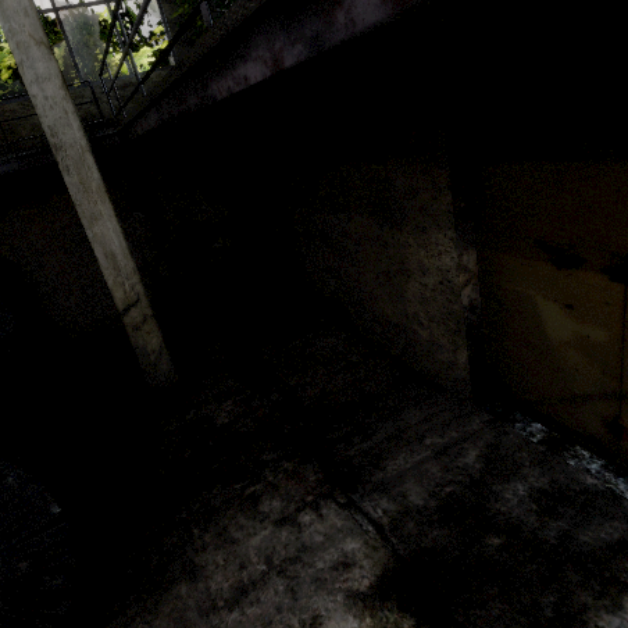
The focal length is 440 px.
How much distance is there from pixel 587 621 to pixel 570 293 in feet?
8.06

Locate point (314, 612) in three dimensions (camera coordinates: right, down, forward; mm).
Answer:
(-14, 2368, 3744)

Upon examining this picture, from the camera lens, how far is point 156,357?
22.4 feet

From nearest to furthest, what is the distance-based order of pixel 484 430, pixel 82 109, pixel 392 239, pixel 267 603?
pixel 267 603 < pixel 484 430 < pixel 392 239 < pixel 82 109

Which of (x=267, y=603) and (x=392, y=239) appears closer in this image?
(x=267, y=603)

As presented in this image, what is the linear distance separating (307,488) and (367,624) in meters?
1.45

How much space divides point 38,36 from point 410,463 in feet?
21.5

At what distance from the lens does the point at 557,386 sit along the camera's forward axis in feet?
15.5

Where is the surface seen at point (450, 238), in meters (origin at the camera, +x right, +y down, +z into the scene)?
(1.40, -0.81, 4.71)

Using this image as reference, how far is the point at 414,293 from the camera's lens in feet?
18.6

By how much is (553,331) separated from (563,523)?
166 centimetres

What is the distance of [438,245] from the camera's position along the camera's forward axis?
4.92 meters

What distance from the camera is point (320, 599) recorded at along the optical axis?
383 cm

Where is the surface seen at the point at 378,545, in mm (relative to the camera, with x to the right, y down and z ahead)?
(551, 2032, 4163)

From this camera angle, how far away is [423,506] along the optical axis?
4.43m

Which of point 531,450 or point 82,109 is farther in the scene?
point 82,109

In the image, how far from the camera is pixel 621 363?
4.03 meters

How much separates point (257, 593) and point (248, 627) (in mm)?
265

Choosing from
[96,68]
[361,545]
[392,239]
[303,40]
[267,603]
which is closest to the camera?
[303,40]

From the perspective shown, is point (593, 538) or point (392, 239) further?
point (392, 239)

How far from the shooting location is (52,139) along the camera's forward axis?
5294 mm

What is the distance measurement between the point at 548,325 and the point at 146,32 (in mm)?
76039

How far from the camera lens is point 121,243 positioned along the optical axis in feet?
19.9
